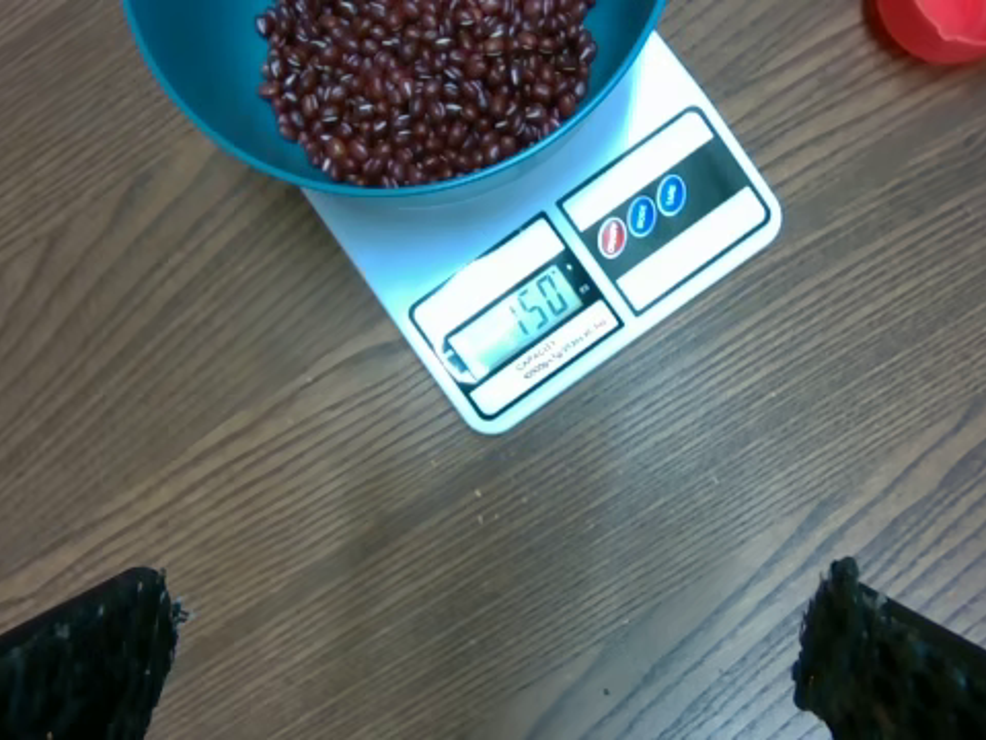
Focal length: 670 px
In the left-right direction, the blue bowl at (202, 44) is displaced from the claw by 10.0 cm to the left.
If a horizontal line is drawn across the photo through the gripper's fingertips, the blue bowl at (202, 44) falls above it.
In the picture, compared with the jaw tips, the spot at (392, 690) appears lower.
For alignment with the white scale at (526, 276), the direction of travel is right.
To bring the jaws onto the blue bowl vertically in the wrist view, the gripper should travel 7.3 cm up.
